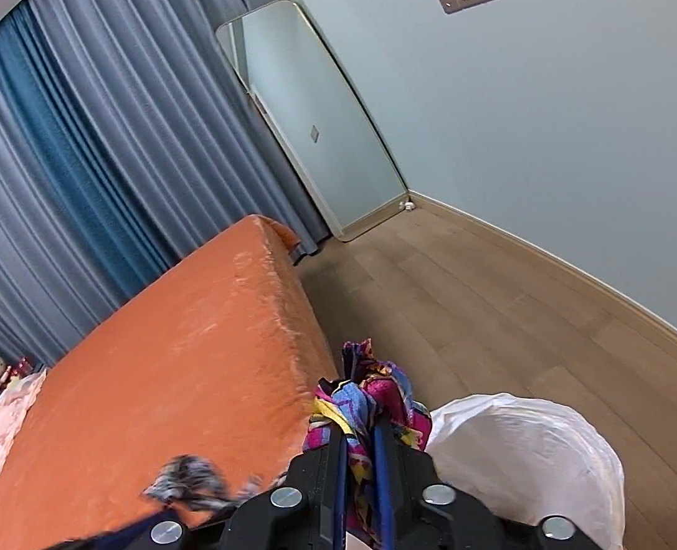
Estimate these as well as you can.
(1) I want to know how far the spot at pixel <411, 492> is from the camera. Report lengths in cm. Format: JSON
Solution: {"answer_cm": 7.3}
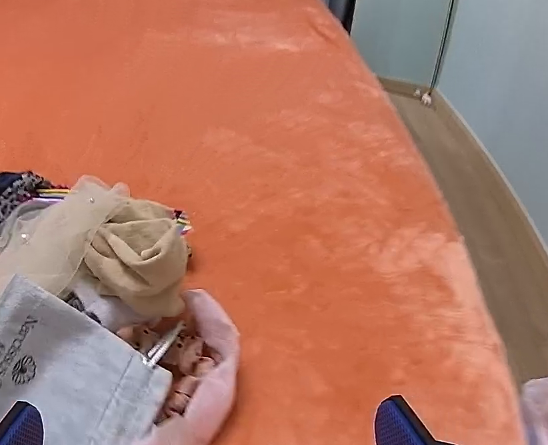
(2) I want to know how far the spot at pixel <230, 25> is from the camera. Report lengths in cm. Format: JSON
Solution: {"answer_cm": 74.1}
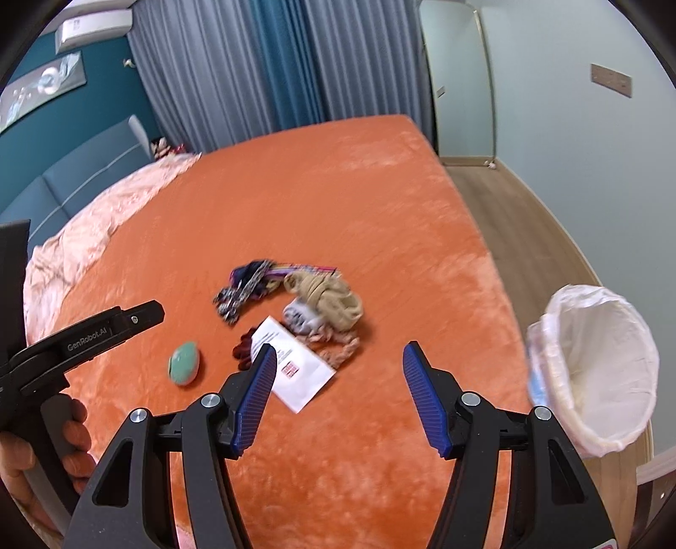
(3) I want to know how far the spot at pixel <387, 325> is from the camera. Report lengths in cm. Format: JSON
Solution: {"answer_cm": 34.6}
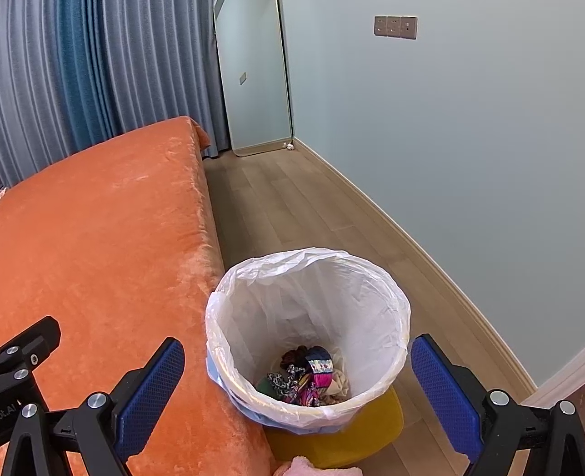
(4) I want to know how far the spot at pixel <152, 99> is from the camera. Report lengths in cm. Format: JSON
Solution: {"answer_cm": 172.1}
